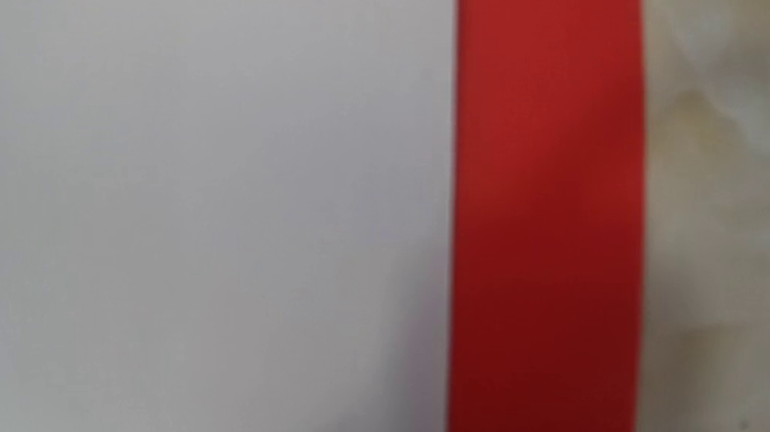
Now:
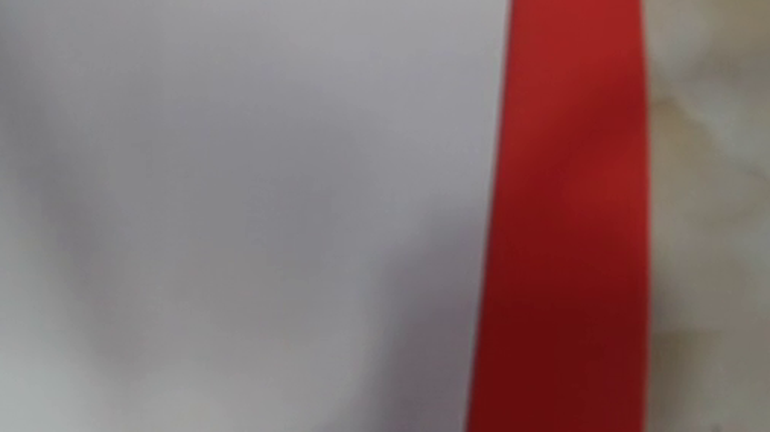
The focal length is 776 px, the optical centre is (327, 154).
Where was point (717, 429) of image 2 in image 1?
[744, 424]
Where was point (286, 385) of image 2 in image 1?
[313, 381]
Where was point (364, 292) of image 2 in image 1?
[391, 288]
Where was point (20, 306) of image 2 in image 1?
[46, 303]
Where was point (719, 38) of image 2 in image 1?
[744, 32]
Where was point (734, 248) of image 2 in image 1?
[760, 243]
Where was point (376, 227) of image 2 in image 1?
[403, 222]
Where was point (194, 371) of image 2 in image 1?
[220, 367]
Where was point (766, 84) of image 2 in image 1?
out of view
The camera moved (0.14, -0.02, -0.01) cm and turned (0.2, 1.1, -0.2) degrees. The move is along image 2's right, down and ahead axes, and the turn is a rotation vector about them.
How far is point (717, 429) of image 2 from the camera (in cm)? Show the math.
Match in image 1: (744, 424)
Lens distortion: too large to triangulate
Depth by eye ≈ 9.3 cm
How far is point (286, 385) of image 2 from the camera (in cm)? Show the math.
Match in image 1: (313, 381)
Lens distortion: small
Corrected for the turn = (313, 381) rotated by (-0.2, -1.1, 0.2) degrees = (297, 384)
Parallax in x = 297 - 286 = 11 px
Pixels from centre = 297 - 327 = -30 px
Depth = (focal length × move right - pixels from centre × move ahead) / parallax = (776 × 0.14 - (-30) × (-0.01)) / 11 = (108.64 - 0.3) / 11 = 108.34 / 11 = 9.8 cm
